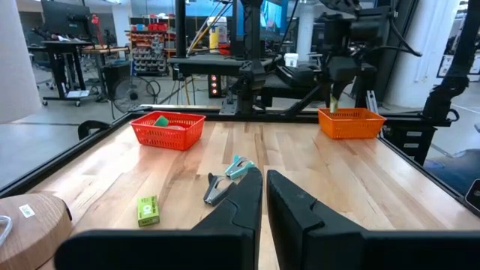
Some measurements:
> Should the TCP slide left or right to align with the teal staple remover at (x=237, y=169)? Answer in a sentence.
To center on the teal staple remover at (x=237, y=169), the arm must translate left.
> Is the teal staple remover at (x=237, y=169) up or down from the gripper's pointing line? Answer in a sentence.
To aim directly at the teal staple remover at (x=237, y=169), the end effector must shift, in its own frame, down.
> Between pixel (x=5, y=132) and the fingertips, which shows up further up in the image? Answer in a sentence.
In the image, pixel (x=5, y=132) appears further up.
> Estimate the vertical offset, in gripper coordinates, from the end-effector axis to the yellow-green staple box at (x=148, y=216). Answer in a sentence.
The TCP, moving up or down in the tool frame to center on the yellow-green staple box at (x=148, y=216), needs to go 158 millimeters down.
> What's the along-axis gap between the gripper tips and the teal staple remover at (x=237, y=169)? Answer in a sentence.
In the gripper's forward direction, the gap from the tips to the teal staple remover at (x=237, y=169) measures 321 millimeters.
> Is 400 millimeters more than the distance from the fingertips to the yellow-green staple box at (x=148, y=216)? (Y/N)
Y
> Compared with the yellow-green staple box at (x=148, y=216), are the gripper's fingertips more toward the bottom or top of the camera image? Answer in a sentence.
The gripper's fingertips are closer to the top edge than the yellow-green staple box at (x=148, y=216).
